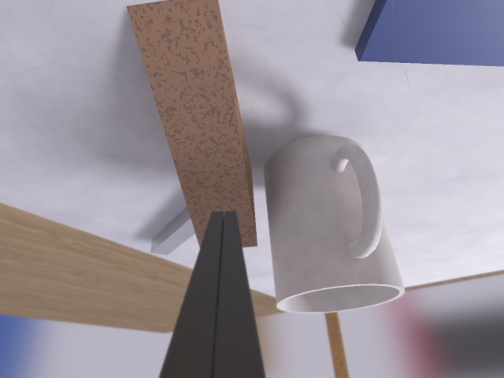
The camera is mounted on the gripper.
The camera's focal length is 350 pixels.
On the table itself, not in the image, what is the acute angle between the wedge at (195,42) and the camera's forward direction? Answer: 4°
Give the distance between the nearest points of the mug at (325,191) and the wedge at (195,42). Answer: 0.010 m
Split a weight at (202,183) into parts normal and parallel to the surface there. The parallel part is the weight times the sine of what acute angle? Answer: 24°
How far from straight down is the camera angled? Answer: 60°
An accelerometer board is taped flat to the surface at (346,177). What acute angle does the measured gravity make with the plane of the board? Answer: 0°
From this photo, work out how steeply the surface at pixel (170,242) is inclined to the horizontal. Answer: 1°
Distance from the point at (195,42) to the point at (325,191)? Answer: 0.117 m
